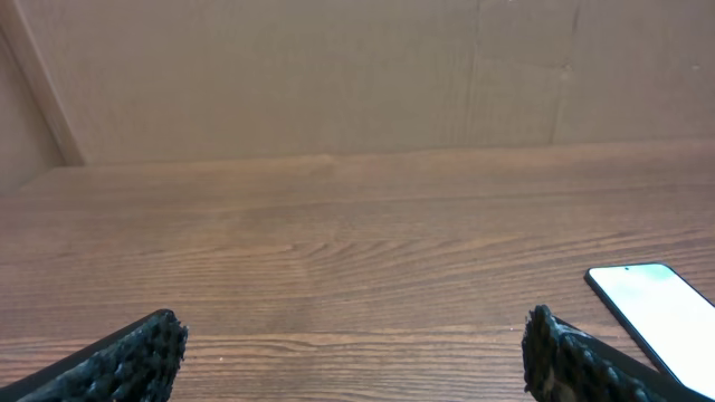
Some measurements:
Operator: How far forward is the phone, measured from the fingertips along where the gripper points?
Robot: 14.9 cm.
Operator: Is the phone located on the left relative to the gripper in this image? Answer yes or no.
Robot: No.
